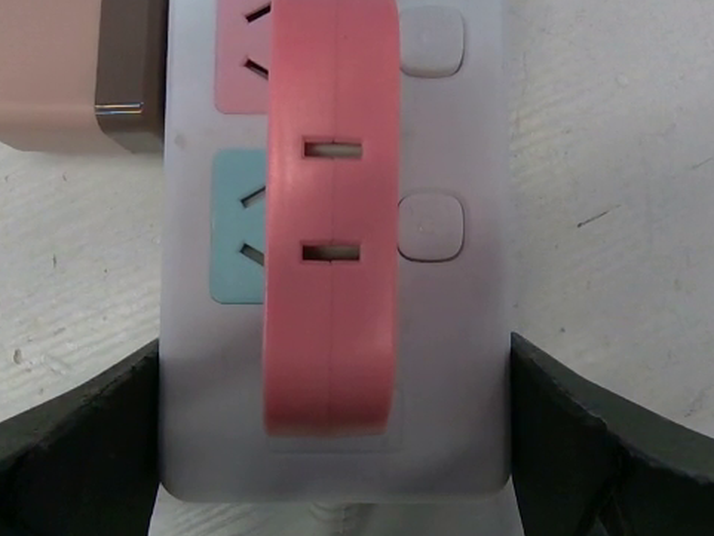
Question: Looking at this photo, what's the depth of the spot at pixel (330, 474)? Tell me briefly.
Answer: Relative to the camera, the spot at pixel (330, 474) sits at a depth of 12.5 cm.

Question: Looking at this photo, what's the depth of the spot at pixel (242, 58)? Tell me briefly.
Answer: Relative to the camera, the spot at pixel (242, 58) sits at a depth of 12.9 cm.

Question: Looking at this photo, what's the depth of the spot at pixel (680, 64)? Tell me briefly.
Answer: Relative to the camera, the spot at pixel (680, 64) sits at a depth of 15.4 cm.

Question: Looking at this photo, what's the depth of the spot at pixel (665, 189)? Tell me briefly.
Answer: Relative to the camera, the spot at pixel (665, 189) sits at a depth of 15.4 cm.

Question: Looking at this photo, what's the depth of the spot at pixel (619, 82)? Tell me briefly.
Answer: Relative to the camera, the spot at pixel (619, 82) sits at a depth of 15.4 cm.

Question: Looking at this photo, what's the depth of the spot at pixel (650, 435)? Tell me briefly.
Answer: Relative to the camera, the spot at pixel (650, 435) sits at a depth of 8.2 cm.

